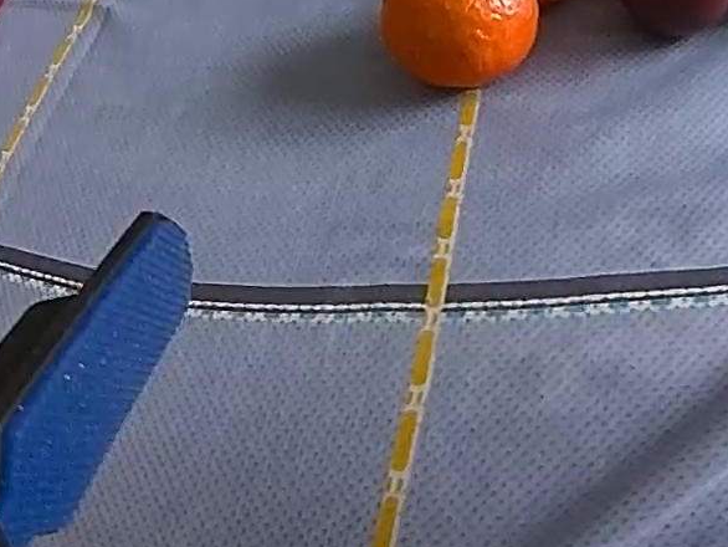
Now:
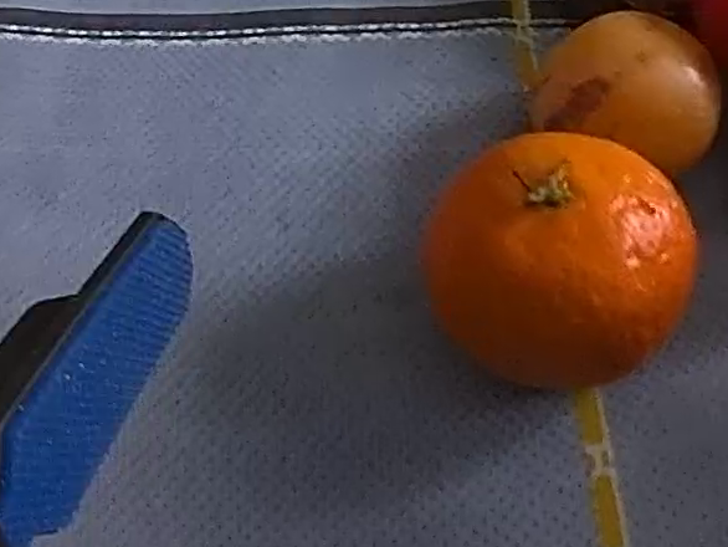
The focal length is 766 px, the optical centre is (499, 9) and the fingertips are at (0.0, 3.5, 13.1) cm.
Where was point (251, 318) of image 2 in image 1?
[295, 56]
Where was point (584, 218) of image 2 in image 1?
out of view
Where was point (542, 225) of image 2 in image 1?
out of view
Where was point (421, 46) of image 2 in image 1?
out of view
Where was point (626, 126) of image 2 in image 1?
out of view
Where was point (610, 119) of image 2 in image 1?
out of view
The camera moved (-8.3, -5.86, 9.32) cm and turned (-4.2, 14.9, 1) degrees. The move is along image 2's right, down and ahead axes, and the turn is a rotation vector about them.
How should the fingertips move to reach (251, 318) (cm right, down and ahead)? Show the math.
Same point in image 1: (295, 56)
Lens distortion: too large to triangulate
Depth ≈ 13.0 cm
Right of the camera ≈ -4.6 cm
Down from the camera ≈ 5.8 cm
Offset = (right, down, depth) − fingertips = (-4.6, 5.8, 13.0) − (0.0, 3.5, 13.1) = (-4.6, 2.3, -0.1) cm
Between the fingers? no
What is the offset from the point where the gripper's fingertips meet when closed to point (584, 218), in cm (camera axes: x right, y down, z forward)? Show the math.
Same point in image 1: out of view, so can't triangulate
Depth ≈ 11.4 cm
Right of the camera = (x − centre x) × depth ÷ focal length = (584 − 499) × 11.4 ÷ 766 = 1.3 cm
Down from the camera = (y − centre y) × depth ÷ focal length = (218 − 9) × 11.4 ÷ 766 = 3.1 cm
Offset = (right, down, depth) − fingertips = (1.3, 3.1, 11.4) − (0.0, 3.5, 13.1) = (1.3, -0.4, -1.7) cm
Between the fingers? yes
